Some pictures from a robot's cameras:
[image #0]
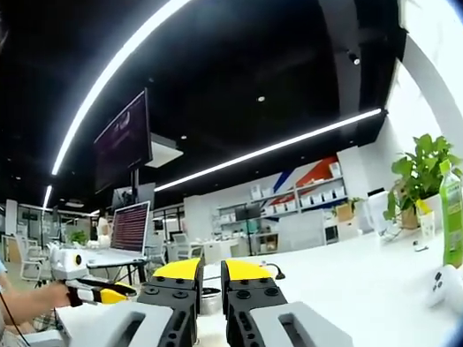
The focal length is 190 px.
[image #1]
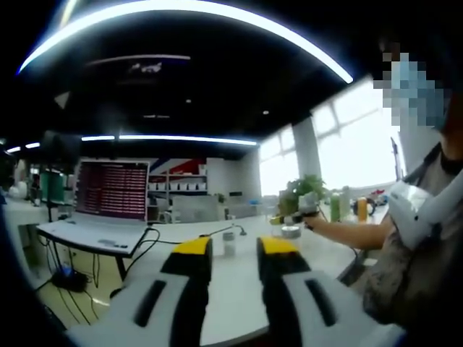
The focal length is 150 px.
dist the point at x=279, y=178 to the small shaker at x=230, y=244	3.76 meters
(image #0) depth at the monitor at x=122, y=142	0.76 meters
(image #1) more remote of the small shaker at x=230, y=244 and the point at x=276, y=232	the point at x=276, y=232
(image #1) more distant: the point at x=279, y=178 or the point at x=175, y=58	the point at x=279, y=178
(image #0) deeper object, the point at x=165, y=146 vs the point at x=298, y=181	the point at x=298, y=181
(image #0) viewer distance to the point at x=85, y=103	1.62 meters
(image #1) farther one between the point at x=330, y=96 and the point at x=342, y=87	the point at x=330, y=96
